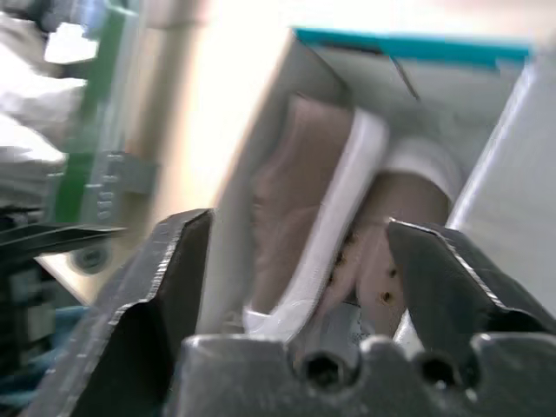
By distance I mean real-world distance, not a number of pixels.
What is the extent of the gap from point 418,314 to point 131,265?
6.8cm

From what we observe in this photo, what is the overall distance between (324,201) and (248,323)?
0.291 feet

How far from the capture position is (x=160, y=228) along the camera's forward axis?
7.6 centimetres

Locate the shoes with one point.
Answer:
(344,225)

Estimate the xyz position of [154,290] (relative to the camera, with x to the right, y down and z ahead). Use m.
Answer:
(-0.021, 0.014, 0.060)

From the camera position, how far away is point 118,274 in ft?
0.208

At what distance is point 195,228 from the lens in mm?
80

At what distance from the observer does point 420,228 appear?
0.085 m

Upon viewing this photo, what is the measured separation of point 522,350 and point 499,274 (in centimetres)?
1.6

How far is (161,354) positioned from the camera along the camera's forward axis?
0.213 ft

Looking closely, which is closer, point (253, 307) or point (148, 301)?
point (148, 301)

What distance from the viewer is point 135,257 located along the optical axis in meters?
0.067

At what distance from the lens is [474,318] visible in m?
0.064

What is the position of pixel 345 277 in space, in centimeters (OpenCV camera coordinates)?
(3.8, 3.7, 18.2)

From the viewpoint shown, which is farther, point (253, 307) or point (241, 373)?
point (253, 307)

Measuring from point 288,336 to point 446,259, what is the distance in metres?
0.138

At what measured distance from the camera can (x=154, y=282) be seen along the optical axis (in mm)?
61
